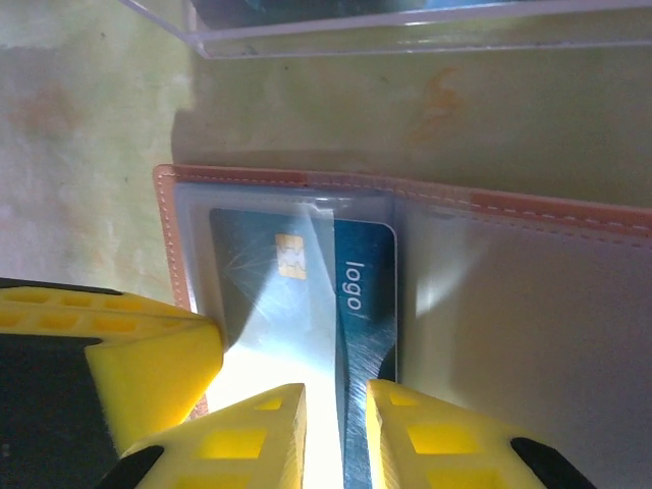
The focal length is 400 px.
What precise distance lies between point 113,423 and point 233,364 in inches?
1.56

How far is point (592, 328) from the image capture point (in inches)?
3.00

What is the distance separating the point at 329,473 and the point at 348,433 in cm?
2.0

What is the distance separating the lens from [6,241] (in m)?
0.233

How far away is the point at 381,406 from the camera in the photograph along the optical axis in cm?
7.6

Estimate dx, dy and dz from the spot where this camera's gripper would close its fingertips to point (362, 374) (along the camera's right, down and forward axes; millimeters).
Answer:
(6, -5, 2)

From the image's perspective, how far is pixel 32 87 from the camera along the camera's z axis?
0.163 m

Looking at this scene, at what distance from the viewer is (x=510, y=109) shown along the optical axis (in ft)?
0.238

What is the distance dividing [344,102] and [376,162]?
1.5cm

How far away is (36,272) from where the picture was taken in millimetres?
222

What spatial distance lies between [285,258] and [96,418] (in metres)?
0.055

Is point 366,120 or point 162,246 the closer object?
point 366,120

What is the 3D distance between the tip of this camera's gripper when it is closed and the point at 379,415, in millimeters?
22

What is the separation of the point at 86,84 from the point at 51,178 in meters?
0.060

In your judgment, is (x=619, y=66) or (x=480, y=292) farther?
(x=480, y=292)

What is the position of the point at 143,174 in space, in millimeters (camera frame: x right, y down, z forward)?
(-66, -25, 140)

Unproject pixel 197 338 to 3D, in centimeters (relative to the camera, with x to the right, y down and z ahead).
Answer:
(-3.7, 2.6, 11.1)

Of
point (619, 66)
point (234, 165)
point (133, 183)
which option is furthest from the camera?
point (133, 183)

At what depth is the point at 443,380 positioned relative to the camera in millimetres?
97

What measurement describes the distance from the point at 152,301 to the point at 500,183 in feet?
0.350

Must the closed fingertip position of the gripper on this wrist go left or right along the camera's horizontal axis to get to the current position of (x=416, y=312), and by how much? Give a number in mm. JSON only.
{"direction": "right", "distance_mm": 19}

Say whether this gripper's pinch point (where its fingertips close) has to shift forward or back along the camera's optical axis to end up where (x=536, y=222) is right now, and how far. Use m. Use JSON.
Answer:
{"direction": "back", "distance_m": 0.017}

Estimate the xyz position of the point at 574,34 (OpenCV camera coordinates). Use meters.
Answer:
(0.040, -0.035, 0.064)

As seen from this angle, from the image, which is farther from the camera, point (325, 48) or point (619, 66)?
point (325, 48)

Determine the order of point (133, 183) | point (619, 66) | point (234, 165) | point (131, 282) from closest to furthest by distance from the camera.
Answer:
1. point (619, 66)
2. point (234, 165)
3. point (133, 183)
4. point (131, 282)

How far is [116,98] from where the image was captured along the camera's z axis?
13.5 centimetres

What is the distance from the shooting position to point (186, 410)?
10.7 centimetres
